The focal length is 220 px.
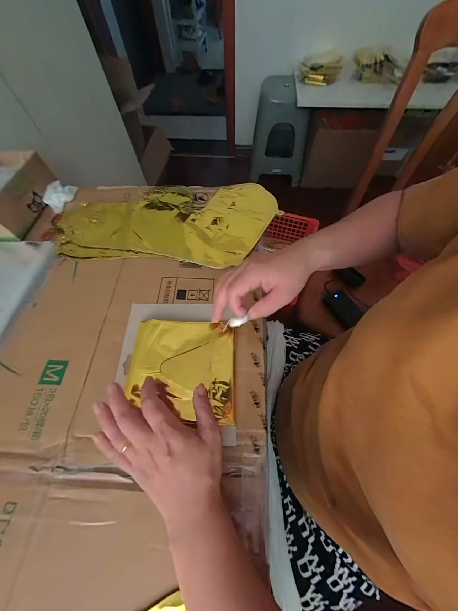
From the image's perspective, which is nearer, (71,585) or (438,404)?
(438,404)

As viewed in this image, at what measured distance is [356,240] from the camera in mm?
295

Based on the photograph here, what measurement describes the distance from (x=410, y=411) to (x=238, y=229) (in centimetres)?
35.7

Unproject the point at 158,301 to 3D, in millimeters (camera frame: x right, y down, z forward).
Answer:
(-115, -7, 353)

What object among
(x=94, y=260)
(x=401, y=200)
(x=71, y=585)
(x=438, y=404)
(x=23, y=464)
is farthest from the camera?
(x=94, y=260)

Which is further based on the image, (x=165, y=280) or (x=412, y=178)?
(x=412, y=178)

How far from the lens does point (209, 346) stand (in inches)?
12.28

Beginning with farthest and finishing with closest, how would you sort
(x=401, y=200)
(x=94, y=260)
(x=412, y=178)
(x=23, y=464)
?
(x=412, y=178)
(x=94, y=260)
(x=401, y=200)
(x=23, y=464)

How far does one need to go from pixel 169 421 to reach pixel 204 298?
185 millimetres

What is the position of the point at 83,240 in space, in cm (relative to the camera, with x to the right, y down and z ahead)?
(-28.2, -12.6, 41.9)

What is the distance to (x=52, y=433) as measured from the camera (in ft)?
0.895

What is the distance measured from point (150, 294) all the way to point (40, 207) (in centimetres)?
34.7

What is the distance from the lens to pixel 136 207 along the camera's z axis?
17.92 inches

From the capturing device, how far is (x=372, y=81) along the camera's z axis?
123.9 cm

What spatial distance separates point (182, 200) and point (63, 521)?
51.9 centimetres

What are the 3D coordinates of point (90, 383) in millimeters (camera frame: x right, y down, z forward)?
(-193, 109, 301)

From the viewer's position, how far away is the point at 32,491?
0.815 ft

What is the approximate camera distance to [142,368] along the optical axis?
0.293 m

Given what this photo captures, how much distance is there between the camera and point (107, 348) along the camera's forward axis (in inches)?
12.75

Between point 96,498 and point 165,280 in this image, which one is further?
point 165,280

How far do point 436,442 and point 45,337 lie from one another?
455 mm

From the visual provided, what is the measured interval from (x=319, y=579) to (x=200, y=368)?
14.42 inches

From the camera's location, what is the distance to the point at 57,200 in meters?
0.466
